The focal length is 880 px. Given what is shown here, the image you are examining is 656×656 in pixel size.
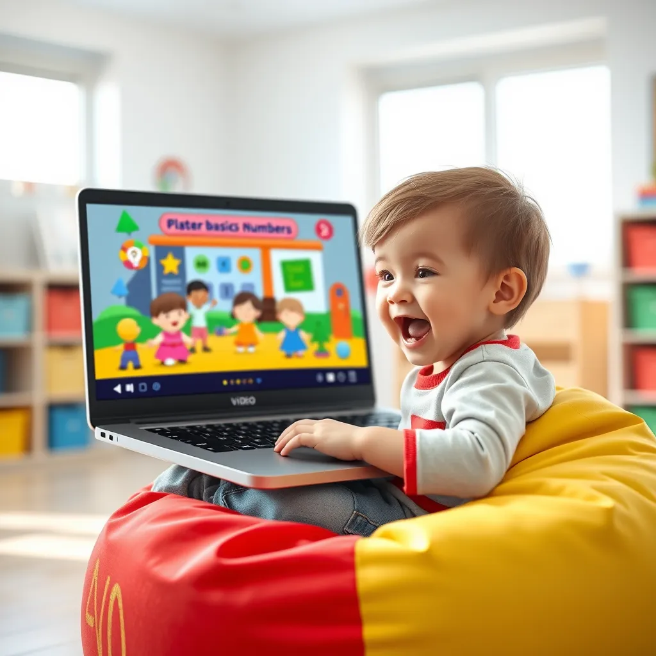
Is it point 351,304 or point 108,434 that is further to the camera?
point 351,304

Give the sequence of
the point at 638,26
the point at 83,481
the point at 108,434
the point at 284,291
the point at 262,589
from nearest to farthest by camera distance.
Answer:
the point at 262,589 < the point at 108,434 < the point at 284,291 < the point at 83,481 < the point at 638,26

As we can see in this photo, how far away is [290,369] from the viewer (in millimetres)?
1586

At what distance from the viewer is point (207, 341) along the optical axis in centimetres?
154

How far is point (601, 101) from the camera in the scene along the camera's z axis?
516cm

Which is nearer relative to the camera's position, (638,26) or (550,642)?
(550,642)

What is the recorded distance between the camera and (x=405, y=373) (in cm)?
523

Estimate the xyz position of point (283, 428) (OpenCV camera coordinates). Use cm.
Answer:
(-7, 15, 133)

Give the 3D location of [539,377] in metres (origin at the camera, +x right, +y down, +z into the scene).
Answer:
(0.28, 0.07, 1.17)

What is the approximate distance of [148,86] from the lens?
5641 millimetres

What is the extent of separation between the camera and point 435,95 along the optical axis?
5.70 meters

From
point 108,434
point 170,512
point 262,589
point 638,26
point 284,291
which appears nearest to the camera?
point 262,589

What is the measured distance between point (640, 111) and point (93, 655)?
14.4ft

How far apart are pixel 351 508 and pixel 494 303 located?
0.33 meters

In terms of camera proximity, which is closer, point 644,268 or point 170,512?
point 170,512

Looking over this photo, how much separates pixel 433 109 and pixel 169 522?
16.5 feet

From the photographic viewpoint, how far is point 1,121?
507 cm

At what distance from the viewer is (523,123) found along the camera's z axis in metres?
5.43

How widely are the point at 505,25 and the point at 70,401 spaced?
3.29m

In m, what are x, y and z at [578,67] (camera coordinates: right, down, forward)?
(1.50, -1.56, 5.23)

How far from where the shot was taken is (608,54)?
4785 millimetres

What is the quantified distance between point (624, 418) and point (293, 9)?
481cm

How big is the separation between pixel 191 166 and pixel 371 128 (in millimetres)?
1240
